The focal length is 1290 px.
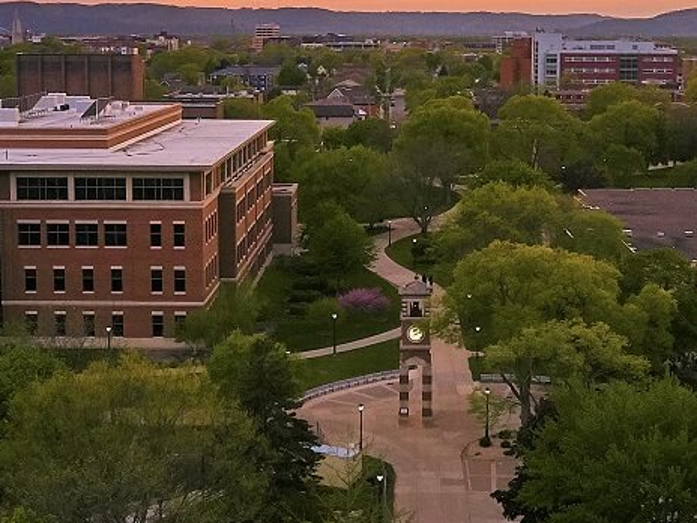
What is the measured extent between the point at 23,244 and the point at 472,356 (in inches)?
1061

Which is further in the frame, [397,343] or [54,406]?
[397,343]

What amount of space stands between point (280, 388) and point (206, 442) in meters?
9.24

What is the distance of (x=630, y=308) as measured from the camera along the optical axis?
59693 mm

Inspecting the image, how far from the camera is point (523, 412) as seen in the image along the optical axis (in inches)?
2186

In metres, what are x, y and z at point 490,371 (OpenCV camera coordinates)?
(6.65, 5.15, 60.16)

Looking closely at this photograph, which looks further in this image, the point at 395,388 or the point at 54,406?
the point at 395,388

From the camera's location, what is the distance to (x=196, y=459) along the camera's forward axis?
37.1 metres

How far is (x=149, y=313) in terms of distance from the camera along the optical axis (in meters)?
76.1

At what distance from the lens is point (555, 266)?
61211 millimetres

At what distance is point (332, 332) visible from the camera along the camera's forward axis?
79.9 metres

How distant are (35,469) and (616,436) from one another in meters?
16.4

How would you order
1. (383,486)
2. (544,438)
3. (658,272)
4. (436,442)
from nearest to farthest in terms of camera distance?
(544,438)
(383,486)
(436,442)
(658,272)

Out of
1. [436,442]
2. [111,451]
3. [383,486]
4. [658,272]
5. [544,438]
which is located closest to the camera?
[111,451]

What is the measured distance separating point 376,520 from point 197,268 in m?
38.5

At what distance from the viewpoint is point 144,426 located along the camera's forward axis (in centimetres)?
3763

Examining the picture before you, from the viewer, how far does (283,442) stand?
4620cm

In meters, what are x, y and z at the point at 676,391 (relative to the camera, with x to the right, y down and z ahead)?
(9.82, 3.89, 38.31)

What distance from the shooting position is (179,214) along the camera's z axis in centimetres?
7534

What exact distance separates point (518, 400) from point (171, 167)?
26366 millimetres

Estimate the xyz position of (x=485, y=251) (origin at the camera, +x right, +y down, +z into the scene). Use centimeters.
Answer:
(706, -50, 6587)

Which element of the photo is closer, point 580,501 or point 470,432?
point 580,501

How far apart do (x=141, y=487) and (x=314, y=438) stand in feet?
48.5
